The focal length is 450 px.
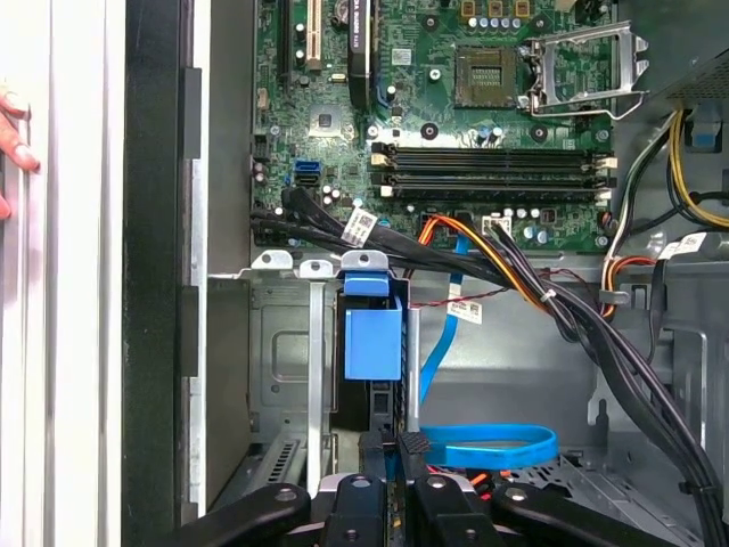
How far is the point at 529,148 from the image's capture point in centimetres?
30.8

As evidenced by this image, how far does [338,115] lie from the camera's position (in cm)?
30.8

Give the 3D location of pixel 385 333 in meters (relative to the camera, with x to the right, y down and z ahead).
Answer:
(0.009, 0.020, 0.168)

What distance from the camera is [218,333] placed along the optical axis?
245 mm

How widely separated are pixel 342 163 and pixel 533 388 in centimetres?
20.9

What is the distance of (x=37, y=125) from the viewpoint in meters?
0.331

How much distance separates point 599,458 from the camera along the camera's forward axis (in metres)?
0.317

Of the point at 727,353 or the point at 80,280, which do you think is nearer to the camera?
the point at 727,353

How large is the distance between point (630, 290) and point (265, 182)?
24.3cm

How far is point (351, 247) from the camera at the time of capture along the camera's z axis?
0.246m

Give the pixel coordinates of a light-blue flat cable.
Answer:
[478, 445]

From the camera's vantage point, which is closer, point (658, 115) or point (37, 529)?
point (658, 115)

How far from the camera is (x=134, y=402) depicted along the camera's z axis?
5.96 inches

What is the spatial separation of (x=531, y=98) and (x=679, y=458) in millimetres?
230

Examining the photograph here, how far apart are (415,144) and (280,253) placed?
17.6 centimetres

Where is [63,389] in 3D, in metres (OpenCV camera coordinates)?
(-0.220, 0.081, 0.329)

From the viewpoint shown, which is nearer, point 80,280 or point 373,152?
point 373,152

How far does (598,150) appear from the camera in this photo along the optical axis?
0.995ft
